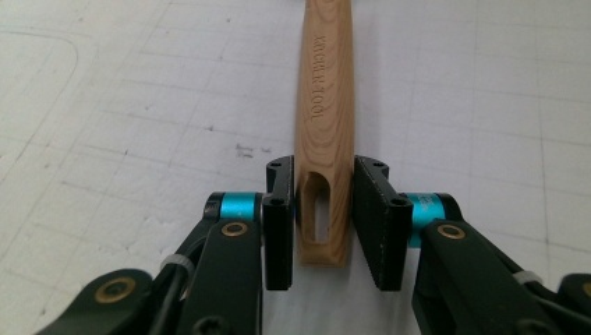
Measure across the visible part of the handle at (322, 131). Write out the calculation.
True size ≈ 1.9 cm
Opposite edges: (296, 131), (353, 133)
Size in pixels = √((353 - 296)² + (133 - 131)²) = 57 px
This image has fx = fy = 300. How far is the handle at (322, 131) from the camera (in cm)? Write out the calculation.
Distance = focal length · true size / size in pixels = 300 · 1.9 / 57 = 10.0 cm
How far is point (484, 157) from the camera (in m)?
0.11
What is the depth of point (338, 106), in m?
0.10
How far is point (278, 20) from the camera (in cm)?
16.2
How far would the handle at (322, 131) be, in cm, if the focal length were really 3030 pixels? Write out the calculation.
Distance = focal length · true size / size in pixels = 3030 · 1.9 / 57 = 101.0 cm
